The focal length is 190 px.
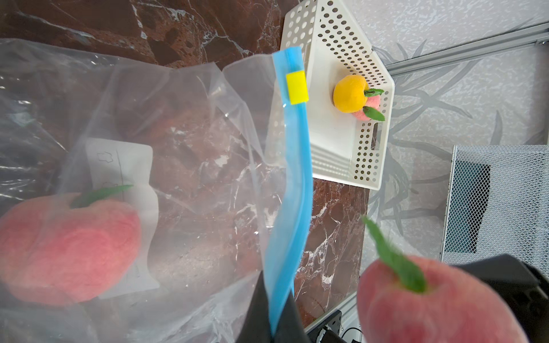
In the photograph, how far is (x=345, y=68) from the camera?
1.451ft

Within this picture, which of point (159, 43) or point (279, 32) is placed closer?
point (159, 43)

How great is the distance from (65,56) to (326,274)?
57.2cm

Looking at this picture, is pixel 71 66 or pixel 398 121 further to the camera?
pixel 398 121

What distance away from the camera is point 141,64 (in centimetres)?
19.6

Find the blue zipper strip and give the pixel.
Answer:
[297, 179]

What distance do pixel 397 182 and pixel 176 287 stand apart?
2.338 ft

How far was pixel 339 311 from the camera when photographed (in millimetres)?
548

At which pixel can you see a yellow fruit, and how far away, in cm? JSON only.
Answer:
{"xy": [350, 94], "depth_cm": 40.3}

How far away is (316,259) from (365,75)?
42.8 centimetres

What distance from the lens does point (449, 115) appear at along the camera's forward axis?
0.592 meters

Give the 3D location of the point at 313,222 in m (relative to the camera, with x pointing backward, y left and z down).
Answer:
(-0.435, -0.090, 0.110)

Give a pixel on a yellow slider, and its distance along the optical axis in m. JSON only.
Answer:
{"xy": [297, 88], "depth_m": 0.090}

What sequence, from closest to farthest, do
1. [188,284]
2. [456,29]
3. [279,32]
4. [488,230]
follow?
[188,284] < [279,32] < [488,230] < [456,29]

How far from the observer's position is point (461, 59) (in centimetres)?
57.3

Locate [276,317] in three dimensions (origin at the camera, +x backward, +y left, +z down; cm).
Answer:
(-6.6, -0.1, 4.7)

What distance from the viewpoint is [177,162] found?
230mm

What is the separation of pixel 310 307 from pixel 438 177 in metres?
0.531

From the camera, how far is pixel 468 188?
1.590ft

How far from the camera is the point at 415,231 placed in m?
0.627
